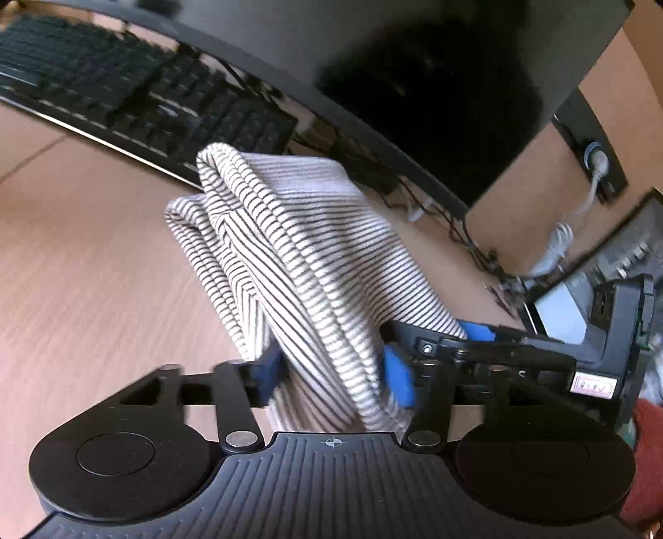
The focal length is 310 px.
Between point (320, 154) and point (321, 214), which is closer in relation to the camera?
point (321, 214)

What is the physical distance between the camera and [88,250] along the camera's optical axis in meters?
0.139

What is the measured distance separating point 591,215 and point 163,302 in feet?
2.429

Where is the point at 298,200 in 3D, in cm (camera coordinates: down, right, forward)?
(-3.9, -2.1, 16.8)

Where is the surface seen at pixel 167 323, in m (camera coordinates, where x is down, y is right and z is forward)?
(0.029, -0.094, 0.151)

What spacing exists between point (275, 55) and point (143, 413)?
0.927 ft

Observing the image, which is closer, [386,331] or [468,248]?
[386,331]

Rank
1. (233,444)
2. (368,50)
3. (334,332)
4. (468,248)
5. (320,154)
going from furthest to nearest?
(468,248) → (320,154) → (368,50) → (334,332) → (233,444)

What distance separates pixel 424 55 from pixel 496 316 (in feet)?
1.342

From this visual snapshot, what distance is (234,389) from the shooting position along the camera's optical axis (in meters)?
0.081

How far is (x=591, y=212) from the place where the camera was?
0.480 m

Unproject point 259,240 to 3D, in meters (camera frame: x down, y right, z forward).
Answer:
(-0.015, -0.037, 0.146)

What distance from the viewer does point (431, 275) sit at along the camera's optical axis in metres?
0.392

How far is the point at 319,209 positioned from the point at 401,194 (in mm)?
331

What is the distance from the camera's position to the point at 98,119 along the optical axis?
0.556 feet

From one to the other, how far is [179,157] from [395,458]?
239 millimetres

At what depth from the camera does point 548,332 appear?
1.604 ft

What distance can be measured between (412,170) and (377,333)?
0.615 ft

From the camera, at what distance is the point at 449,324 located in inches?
8.71

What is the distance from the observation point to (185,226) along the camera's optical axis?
18.4 cm

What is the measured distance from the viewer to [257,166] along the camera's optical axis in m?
0.168

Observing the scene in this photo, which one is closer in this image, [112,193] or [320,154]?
[112,193]

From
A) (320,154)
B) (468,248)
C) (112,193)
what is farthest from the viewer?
(468,248)
